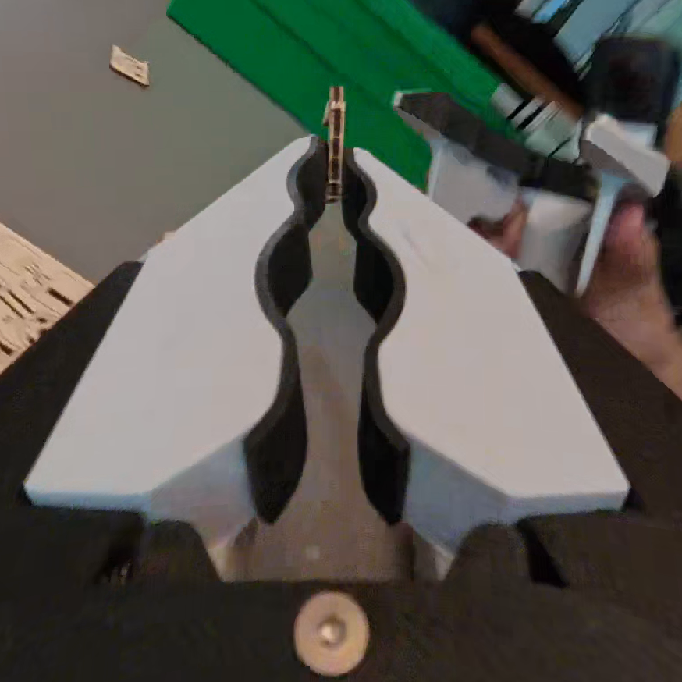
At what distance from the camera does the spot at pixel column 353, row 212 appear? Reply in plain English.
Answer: Maybe 0.123 meters.
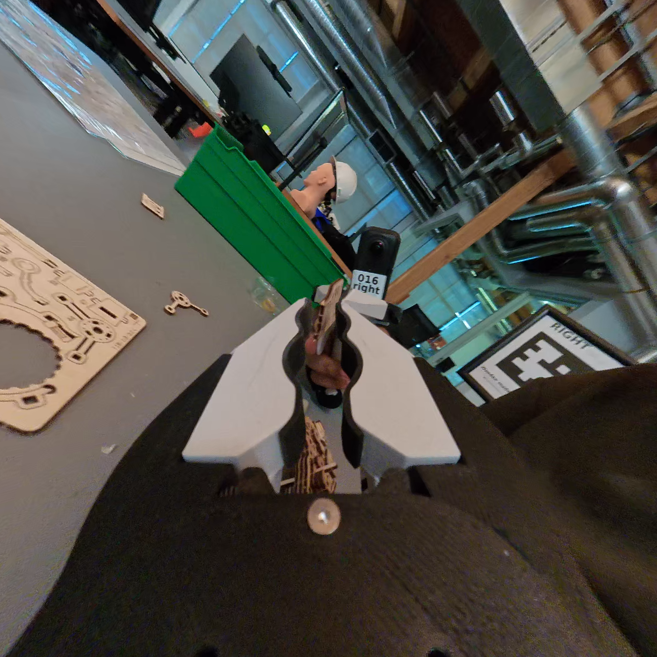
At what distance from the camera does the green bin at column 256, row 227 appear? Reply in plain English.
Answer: Maybe 0.412 meters.
